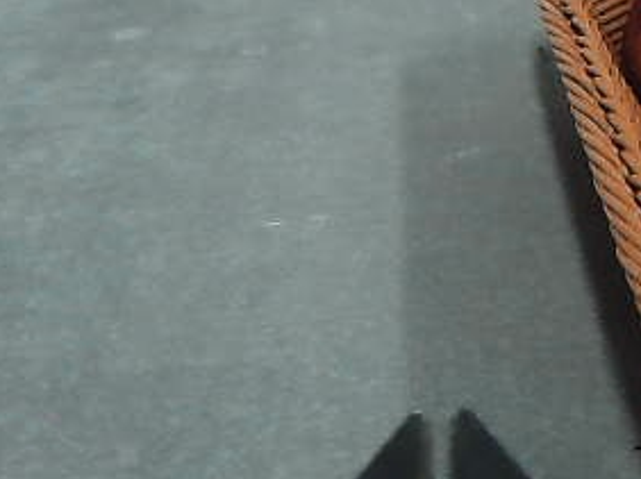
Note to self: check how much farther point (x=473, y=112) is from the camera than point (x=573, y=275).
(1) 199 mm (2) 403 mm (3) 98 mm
(3)
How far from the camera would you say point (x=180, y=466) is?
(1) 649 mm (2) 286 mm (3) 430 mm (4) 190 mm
(2)
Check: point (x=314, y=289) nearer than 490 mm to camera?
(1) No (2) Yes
(2)
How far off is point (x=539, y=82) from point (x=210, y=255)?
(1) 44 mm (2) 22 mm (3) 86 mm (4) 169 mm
(4)
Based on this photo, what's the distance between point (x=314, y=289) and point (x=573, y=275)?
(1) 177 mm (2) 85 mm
(2)
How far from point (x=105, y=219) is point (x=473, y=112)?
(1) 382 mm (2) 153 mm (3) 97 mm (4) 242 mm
(2)
